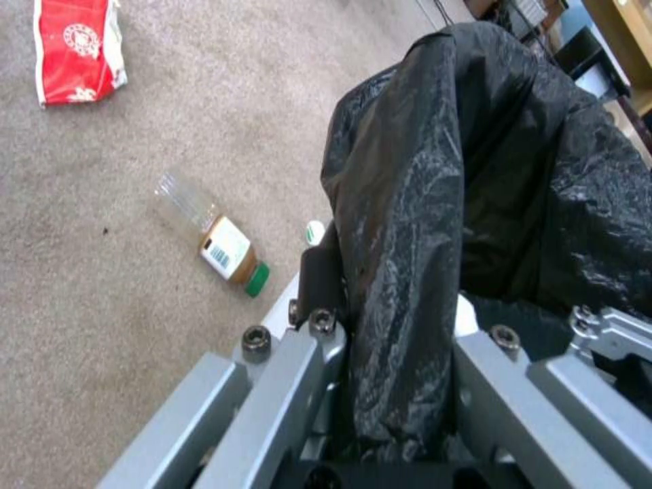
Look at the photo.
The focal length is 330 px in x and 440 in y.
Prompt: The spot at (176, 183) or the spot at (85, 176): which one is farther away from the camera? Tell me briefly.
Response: The spot at (176, 183), I'd say.

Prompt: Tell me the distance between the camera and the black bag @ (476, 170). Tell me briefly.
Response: It's about 0.185 m away.

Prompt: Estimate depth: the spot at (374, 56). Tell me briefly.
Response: Somewhere near 1.076 m.

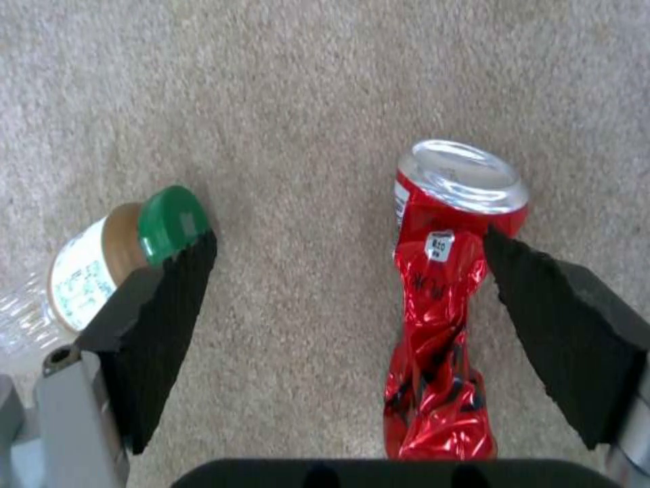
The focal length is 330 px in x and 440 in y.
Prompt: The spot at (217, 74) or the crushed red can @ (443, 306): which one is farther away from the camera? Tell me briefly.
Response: The spot at (217, 74), I'd say.

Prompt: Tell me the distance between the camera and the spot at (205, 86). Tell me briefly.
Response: It's about 0.208 m away.

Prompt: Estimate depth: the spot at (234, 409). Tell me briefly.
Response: Somewhere near 0.227 m.

